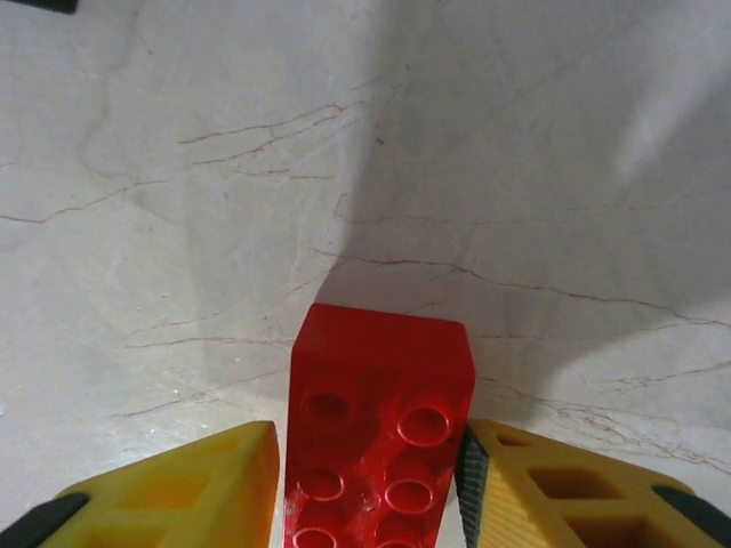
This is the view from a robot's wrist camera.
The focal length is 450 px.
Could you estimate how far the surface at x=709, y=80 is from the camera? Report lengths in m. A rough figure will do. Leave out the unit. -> 0.07
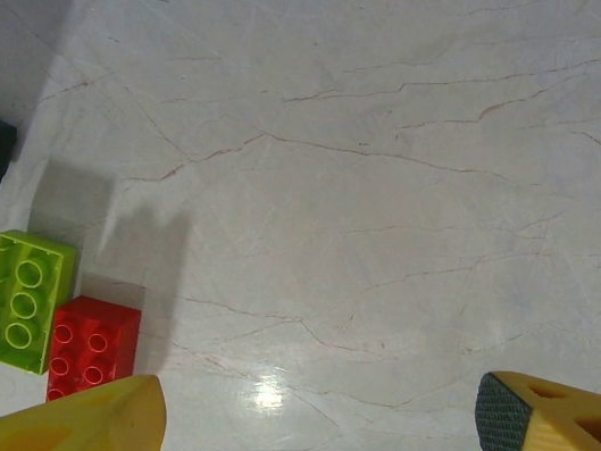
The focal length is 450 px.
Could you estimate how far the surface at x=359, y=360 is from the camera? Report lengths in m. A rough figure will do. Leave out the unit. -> 0.21
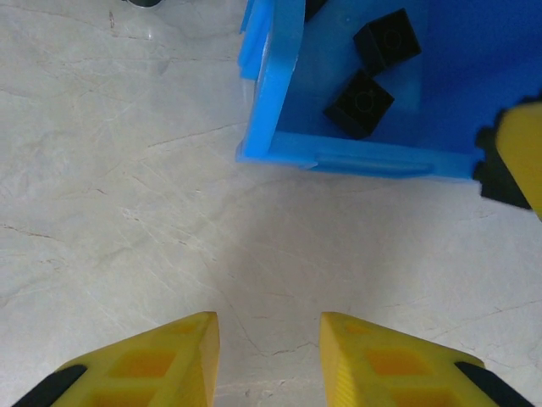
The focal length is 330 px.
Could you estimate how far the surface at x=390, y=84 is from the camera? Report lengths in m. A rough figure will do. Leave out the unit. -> 0.24
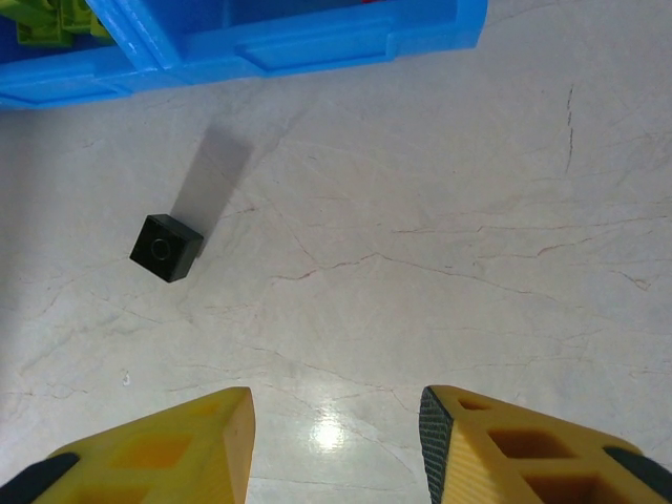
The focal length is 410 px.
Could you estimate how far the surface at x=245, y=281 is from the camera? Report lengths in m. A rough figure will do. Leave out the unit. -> 0.27
